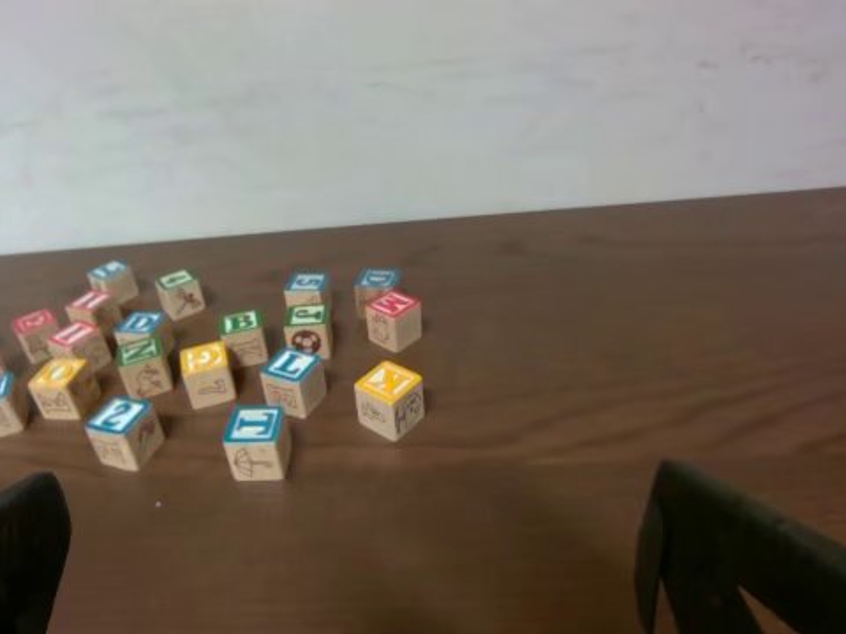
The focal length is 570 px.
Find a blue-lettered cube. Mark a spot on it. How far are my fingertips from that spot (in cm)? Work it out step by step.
Where the fingertips would meet: at (345, 523), depth ≈ 9.5 cm
Blue-lettered cube: at (124, 428), depth ≈ 32.7 cm
Forward = object depth - fingertip depth = 32.7 - 9.5 = 23.2 cm
Right of the fingertips ≈ -12.8 cm
Down from the fingertips ≈ 3.1 cm
Straight-line distance = √(forward² + right² + down²) = √(23.2² + (-12.8)² + 3.1²) = 26.7 cm
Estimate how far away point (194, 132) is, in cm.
58.1
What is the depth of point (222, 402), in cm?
38.6
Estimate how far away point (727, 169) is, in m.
0.560
